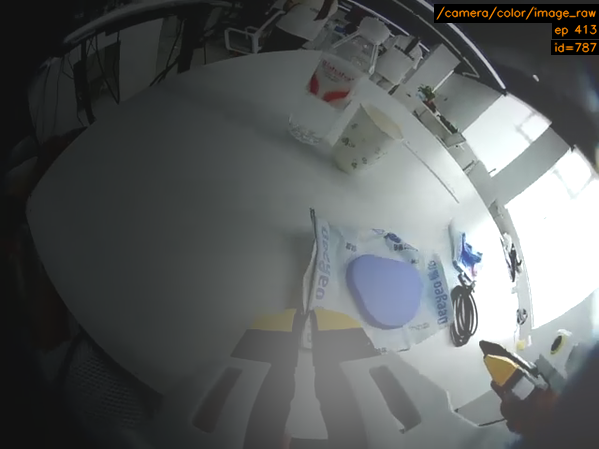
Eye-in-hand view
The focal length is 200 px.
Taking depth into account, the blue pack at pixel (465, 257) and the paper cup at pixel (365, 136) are 34.4 cm apart.
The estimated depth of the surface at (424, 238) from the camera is 27.0 cm.
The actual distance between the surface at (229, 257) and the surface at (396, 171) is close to 31.5 cm.
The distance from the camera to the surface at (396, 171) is 32.6 cm.
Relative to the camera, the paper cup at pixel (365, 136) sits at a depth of 19.1 cm.
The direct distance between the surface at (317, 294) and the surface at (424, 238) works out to 22.4 cm.
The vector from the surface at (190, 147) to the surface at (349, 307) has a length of 21.2 cm.
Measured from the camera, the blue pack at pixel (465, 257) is 31.3 cm away.
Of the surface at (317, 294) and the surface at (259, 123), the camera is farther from the surface at (259, 123).
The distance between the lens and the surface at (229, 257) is 13.7 cm.
